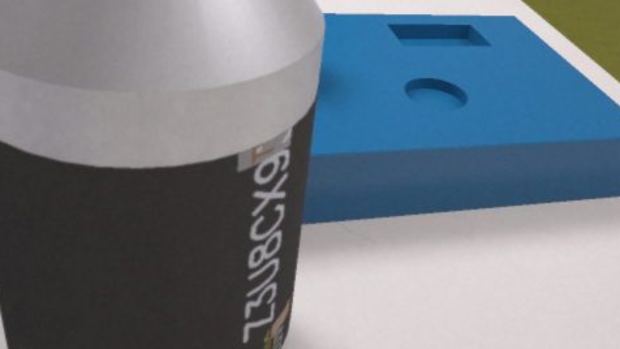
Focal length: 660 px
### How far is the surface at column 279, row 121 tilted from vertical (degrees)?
about 0°

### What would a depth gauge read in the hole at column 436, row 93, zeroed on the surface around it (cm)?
about 0.5 centimetres

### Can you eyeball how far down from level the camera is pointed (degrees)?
about 36°

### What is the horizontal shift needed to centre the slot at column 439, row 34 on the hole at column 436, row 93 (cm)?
about 5.9 centimetres

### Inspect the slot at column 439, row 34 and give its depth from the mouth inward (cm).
about 0.8 centimetres

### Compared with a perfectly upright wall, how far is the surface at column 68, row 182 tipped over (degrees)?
about 0°

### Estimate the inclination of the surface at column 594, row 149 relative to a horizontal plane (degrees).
about 90°

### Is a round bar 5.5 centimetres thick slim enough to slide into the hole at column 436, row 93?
no

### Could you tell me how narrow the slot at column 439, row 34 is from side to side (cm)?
about 2.4 centimetres

